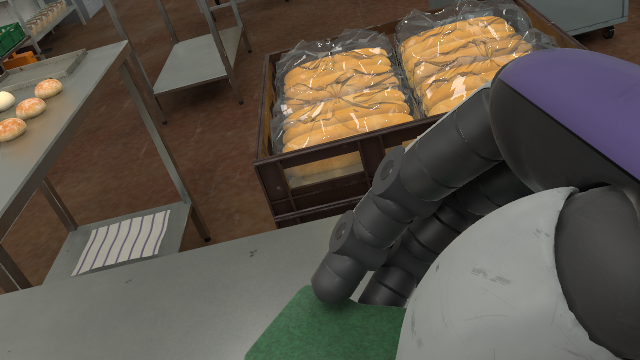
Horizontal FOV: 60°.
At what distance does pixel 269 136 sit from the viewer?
1.104 metres

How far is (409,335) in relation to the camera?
151 millimetres

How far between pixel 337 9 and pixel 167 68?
62.51 inches

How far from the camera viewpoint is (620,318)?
0.368 feet

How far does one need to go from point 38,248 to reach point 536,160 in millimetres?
2944

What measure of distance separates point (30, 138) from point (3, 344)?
2.417 feet

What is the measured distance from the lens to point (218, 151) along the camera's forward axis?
3.055 m

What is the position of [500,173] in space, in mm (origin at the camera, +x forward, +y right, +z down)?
(253, 83, -3)

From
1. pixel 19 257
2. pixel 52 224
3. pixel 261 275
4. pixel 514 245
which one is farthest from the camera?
pixel 52 224

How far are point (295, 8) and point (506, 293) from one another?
5.061 m

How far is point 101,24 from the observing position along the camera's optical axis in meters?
6.439

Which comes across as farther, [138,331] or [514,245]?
[138,331]

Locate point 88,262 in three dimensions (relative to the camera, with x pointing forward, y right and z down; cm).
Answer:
(209.5, -87.6, 31.2)

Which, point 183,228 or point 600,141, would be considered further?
point 183,228

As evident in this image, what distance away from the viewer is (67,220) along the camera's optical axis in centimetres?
228.4

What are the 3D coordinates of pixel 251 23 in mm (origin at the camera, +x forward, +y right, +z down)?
(4905, -607, -1387)

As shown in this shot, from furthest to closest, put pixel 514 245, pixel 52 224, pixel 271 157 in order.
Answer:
pixel 52 224 → pixel 271 157 → pixel 514 245

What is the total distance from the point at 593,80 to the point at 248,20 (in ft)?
16.765

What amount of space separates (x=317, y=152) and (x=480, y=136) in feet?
2.430

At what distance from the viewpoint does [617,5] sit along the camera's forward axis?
109.72 inches

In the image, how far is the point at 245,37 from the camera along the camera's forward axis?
164.81 inches

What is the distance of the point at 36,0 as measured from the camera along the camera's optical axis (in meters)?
6.479
